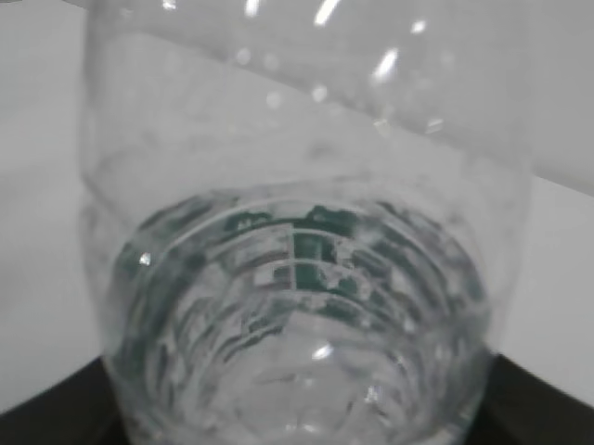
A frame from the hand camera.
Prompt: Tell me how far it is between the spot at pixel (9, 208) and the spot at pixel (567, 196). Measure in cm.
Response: 43.6

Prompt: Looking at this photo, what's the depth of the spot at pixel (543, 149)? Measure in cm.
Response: 42.0

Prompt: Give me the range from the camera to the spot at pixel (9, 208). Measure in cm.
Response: 31.2

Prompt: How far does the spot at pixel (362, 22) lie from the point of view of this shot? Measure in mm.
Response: 468

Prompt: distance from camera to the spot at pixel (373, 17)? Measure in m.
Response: 0.463

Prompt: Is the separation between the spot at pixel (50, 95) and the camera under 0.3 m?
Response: no

